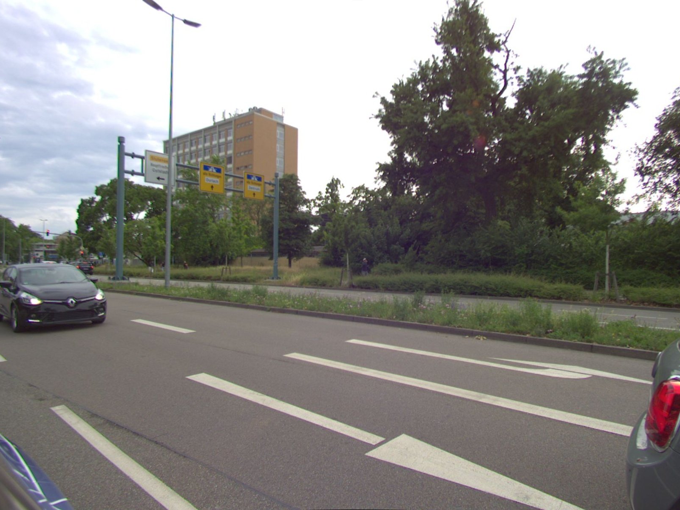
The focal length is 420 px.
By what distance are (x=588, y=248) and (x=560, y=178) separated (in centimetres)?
600

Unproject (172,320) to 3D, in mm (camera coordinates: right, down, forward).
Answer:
(-4154, 1592, 10782)

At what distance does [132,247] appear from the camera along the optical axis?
72.5 metres

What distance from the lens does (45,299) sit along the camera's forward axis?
9544 mm

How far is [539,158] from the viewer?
23.6 meters

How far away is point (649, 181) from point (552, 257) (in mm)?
5875

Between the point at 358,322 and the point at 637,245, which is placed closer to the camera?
the point at 358,322

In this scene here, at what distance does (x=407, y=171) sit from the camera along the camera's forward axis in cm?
3076

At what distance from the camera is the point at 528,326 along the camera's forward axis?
25.2 ft

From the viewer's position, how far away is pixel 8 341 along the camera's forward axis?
847cm

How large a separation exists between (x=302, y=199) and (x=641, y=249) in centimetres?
3351

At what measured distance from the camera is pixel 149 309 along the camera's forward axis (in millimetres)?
13409

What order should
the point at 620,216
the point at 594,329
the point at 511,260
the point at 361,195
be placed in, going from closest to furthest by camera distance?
1. the point at 594,329
2. the point at 620,216
3. the point at 511,260
4. the point at 361,195

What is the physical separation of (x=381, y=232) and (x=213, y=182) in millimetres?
15916

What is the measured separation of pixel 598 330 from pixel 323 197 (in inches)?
1789

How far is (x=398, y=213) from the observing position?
1830 inches

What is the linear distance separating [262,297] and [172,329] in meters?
4.65

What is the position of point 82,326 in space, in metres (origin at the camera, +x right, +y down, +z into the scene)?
(-5.94, 1.61, 10.11)

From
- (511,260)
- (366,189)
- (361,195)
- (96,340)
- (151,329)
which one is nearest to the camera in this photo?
(96,340)

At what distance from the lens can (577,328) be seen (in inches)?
278

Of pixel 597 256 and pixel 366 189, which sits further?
pixel 366 189

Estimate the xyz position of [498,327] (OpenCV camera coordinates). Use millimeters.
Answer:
(2912, 1280, 7645)

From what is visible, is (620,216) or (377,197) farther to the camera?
(377,197)
